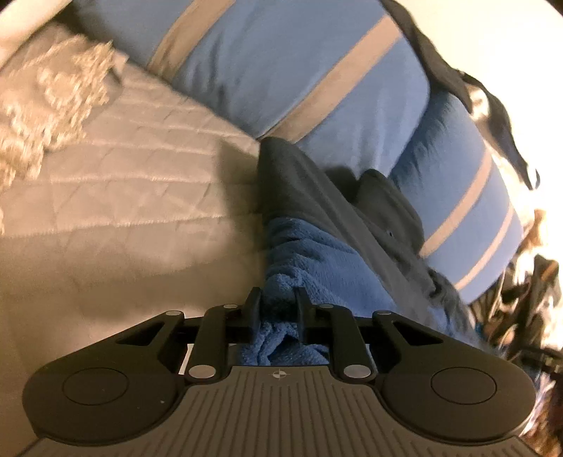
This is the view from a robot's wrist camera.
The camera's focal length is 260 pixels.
Does the surface at column 337, row 340 or the beige quilted bedspread located at column 123, row 176 sit farther from the camera? -> beige quilted bedspread located at column 123, row 176
Does the jacket located at column 310, row 253 or the surface at column 477, row 116 sit farther from the camera? -> surface at column 477, row 116
Does the surface at column 320, row 43 or the surface at column 70, row 231 sit farther from the camera? -> surface at column 320, row 43
Does the surface at column 121, row 81 or the surface at column 85, row 139 sit farther from the camera? -> surface at column 121, row 81
